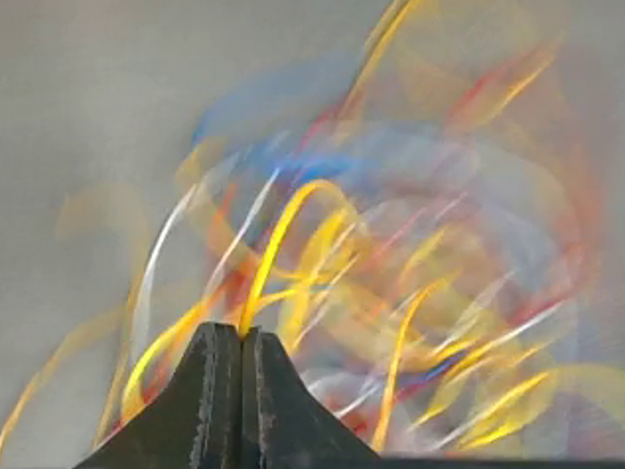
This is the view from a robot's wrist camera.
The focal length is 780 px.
**Question:** Would you say the spot at (470, 416) or the spot at (162, 404) is farther from the camera?
**Answer:** The spot at (470, 416).

**Question:** What's the depth of the spot at (541, 302) in this frame?
**Answer:** About 39.3 cm.

**Question:** which one is more distant the spot at (196, 355) or the spot at (6, 442)
**Answer:** The spot at (6, 442).

**Question:** what depth is the spot at (154, 304) at
**Answer:** About 33.7 cm.

**Question:** What depth would a depth sensor at the camera report for the spot at (73, 97)?
**Answer:** About 33.5 cm.

**Question:** Estimate, in the real 3D scene, the distance from the spot at (541, 302) to the spot at (6, 442).
**Answer:** About 25.9 cm.

